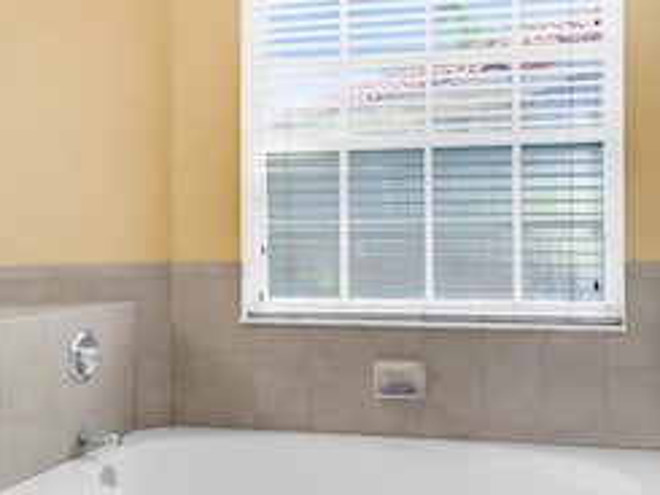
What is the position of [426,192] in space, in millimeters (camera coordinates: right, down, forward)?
(322, -182, 2984)

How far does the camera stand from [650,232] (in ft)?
9.24

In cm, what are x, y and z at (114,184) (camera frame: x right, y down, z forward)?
(-72, -21, 305)

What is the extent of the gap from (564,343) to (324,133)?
3.45 feet

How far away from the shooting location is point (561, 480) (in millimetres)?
2696

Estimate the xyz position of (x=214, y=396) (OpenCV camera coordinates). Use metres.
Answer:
(-0.40, 0.52, 3.14)

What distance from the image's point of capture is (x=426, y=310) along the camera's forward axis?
298 centimetres

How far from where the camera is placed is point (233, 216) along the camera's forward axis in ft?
10.3

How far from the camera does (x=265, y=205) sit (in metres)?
3.13

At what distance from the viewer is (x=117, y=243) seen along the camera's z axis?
3.05 m

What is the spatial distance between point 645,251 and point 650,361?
0.34 metres

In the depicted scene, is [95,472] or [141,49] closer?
[95,472]

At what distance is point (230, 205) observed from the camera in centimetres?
314

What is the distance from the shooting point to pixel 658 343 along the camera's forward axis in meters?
2.80

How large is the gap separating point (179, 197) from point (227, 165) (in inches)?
8.2

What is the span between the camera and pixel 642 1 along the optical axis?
111 inches

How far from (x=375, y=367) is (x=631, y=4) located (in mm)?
1415

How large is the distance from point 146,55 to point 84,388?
3.82 ft

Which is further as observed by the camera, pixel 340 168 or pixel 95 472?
pixel 340 168

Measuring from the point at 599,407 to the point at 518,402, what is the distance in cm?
25
